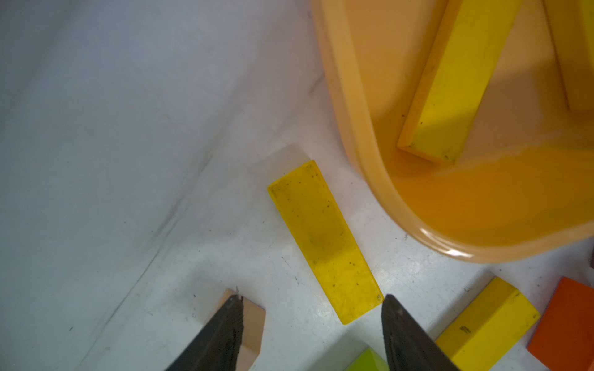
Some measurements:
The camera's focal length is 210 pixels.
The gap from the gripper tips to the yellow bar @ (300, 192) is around 5.0 centimetres.
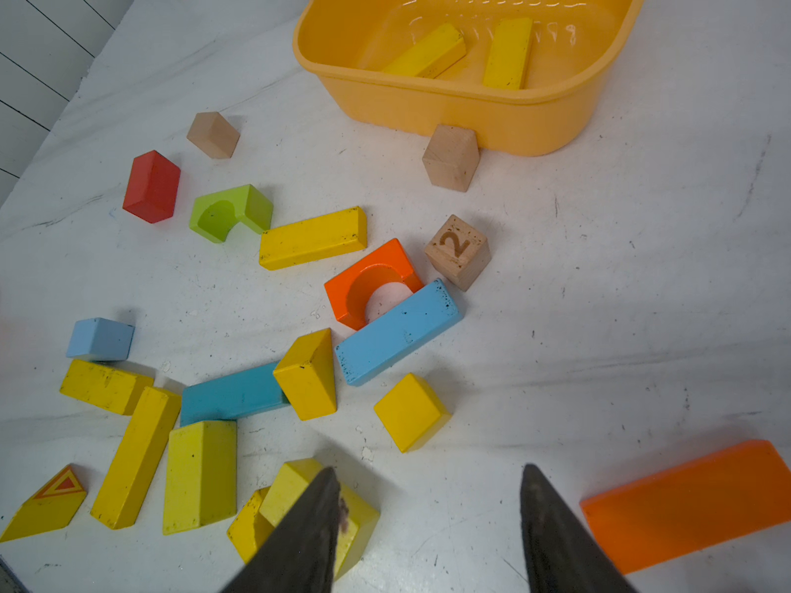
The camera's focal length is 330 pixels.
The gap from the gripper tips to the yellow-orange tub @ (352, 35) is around 35.7 centimetres.
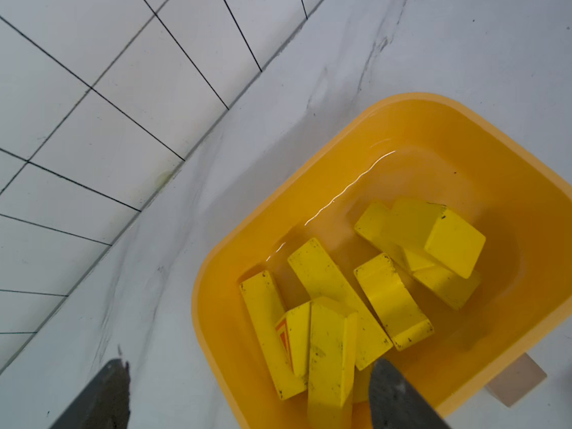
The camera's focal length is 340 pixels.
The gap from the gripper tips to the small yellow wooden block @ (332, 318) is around 15.6 centimetres.
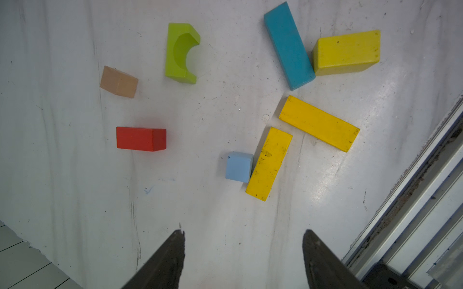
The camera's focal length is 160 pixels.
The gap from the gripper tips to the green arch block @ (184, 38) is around 21.9 centimetres.
